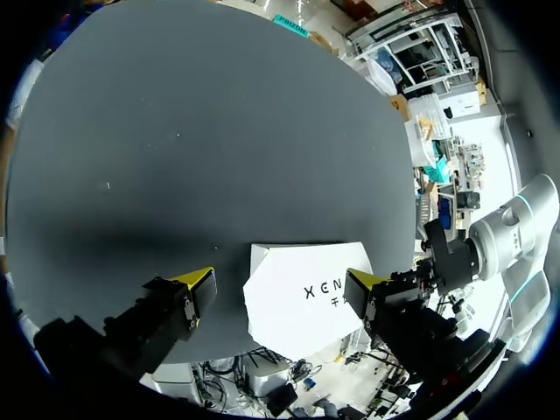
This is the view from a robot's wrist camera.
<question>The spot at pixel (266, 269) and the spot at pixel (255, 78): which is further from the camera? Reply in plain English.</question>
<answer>I'd go with the spot at pixel (255, 78).</answer>
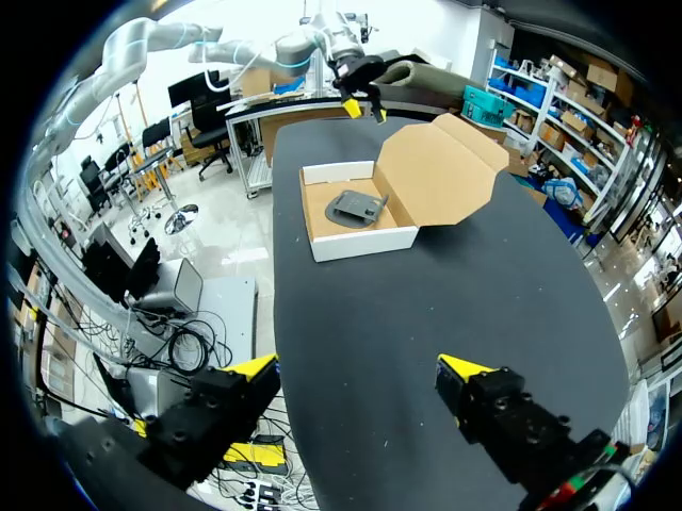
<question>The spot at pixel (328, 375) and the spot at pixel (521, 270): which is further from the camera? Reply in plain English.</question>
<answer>I'd go with the spot at pixel (521, 270).</answer>
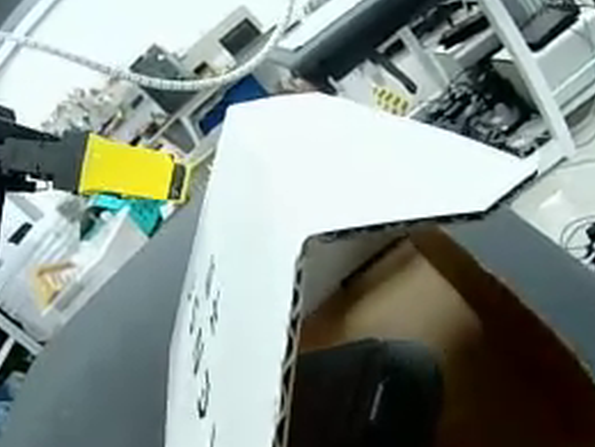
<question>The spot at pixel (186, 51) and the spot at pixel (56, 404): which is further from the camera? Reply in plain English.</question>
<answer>I'd go with the spot at pixel (186, 51).</answer>
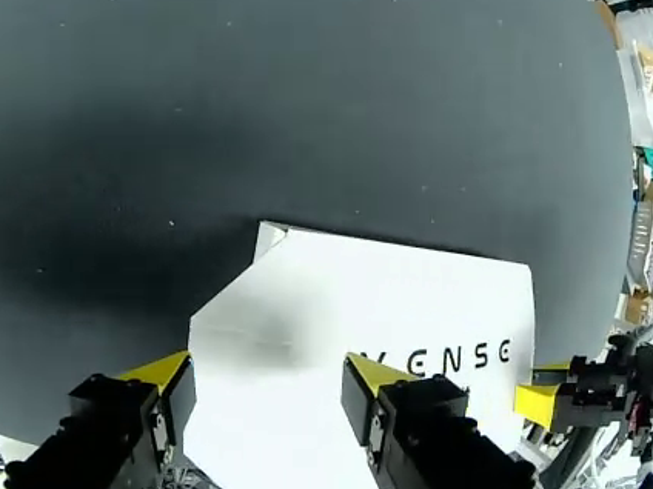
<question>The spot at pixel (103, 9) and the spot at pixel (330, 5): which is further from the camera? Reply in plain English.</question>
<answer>I'd go with the spot at pixel (330, 5).</answer>
